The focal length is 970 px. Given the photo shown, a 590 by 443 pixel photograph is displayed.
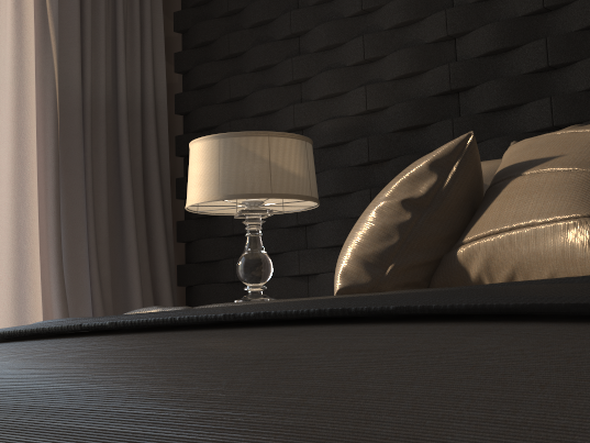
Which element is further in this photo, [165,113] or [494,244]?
[165,113]

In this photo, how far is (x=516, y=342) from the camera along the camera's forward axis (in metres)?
0.82

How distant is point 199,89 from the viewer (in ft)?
14.6

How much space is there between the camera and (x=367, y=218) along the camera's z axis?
2174 mm

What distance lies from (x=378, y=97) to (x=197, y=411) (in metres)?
2.81

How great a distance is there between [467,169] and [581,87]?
1126 millimetres

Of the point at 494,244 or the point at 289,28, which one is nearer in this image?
the point at 494,244

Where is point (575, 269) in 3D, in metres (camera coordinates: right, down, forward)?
(0.53, 0.09, 1.80)

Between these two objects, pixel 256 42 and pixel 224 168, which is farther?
pixel 256 42

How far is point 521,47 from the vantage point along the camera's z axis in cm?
319

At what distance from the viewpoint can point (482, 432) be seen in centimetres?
70

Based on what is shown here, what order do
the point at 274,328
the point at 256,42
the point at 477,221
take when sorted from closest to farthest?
the point at 274,328 < the point at 477,221 < the point at 256,42

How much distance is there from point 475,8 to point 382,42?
0.43 m

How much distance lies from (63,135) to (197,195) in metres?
1.14

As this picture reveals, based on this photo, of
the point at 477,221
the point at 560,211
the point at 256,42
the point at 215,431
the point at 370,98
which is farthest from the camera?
the point at 256,42

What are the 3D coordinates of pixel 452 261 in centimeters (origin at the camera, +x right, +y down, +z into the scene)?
(34, 8, 206)

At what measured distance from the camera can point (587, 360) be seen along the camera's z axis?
737mm

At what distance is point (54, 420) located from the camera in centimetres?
107

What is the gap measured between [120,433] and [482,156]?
2483mm

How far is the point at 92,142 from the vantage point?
14.0ft

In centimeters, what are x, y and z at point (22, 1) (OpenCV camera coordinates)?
(-112, -91, 402)

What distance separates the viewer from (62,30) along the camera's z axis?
420cm

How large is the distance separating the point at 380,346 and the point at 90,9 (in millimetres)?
3692
